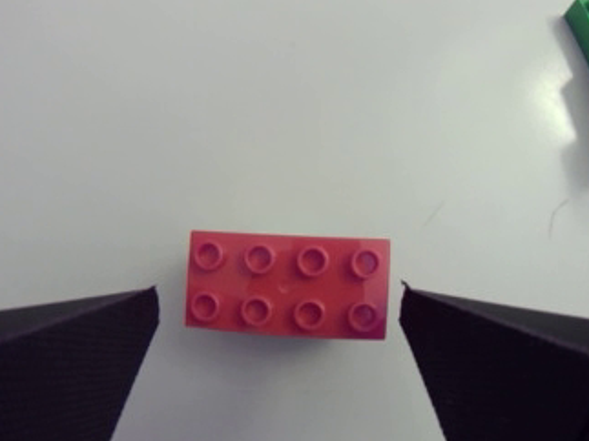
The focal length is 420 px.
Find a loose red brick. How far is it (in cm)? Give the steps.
Position in the image: (287, 281)
Edges: (187, 280), (387, 290)
Size in the image = √((387 - 187)² + (290 - 280)²) = 200 px
True size ≈ 6.3 cm
Distance from the camera = focal length · true size / size in the image = 420 · 6.3 / 200 = 13.2 cm
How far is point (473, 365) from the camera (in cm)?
6.9
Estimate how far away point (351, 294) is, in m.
0.122
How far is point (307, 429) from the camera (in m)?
0.157
